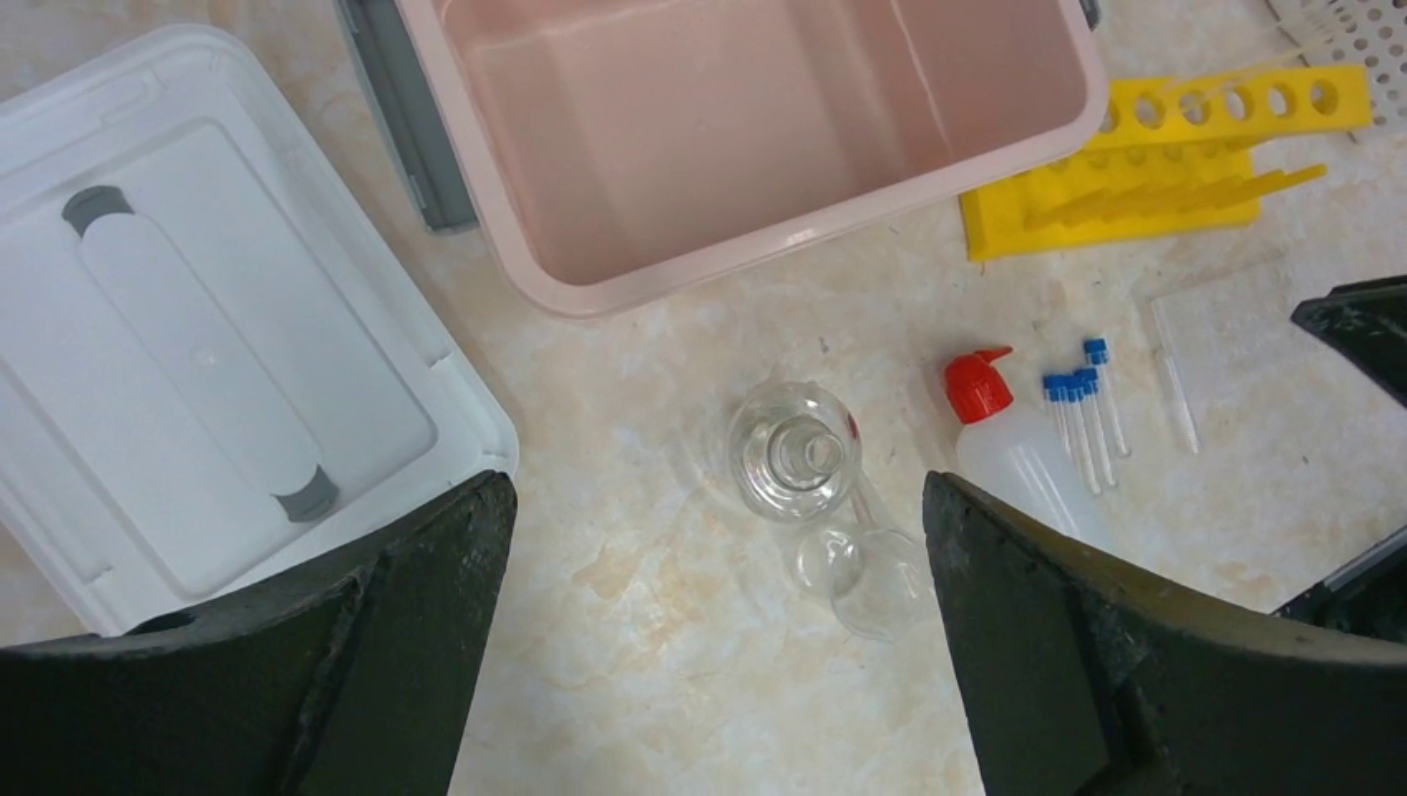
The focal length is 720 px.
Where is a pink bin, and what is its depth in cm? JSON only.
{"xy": [686, 133], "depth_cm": 43.5}
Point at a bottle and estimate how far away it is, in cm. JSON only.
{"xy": [1012, 463], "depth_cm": 42.3}
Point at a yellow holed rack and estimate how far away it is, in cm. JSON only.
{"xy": [1160, 178], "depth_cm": 49.9}
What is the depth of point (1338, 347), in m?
0.341
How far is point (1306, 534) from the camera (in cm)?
52.4
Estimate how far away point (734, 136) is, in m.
0.442
